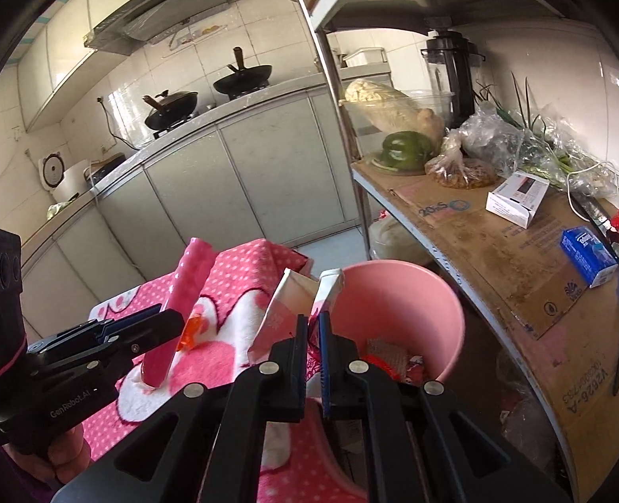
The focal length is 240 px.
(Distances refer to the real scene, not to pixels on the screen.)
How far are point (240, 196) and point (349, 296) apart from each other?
0.827 meters

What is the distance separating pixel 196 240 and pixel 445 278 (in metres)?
0.303

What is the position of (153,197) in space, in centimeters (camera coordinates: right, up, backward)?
(-73.1, 25.4, -94.9)

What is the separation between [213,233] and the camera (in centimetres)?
111.7

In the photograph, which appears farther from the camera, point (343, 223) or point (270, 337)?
point (343, 223)

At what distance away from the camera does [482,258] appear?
0.699ft

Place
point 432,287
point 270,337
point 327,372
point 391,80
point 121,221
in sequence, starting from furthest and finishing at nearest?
point 121,221 > point 391,80 > point 432,287 > point 270,337 > point 327,372

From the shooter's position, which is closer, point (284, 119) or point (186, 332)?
point (186, 332)

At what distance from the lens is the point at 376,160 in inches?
18.57

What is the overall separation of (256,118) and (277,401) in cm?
101.2

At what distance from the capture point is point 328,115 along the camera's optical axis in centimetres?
90.6

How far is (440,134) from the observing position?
36.6cm

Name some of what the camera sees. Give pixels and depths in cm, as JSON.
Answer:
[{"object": "flattened paper cup", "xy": [289, 309], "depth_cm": 13.6}]

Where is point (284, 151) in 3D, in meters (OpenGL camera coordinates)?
(-0.106, 0.425, -0.966)

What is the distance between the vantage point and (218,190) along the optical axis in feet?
3.305

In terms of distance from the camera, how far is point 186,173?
0.931m

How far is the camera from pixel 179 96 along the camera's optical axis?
35.64 inches

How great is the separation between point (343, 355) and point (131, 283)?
1357 mm
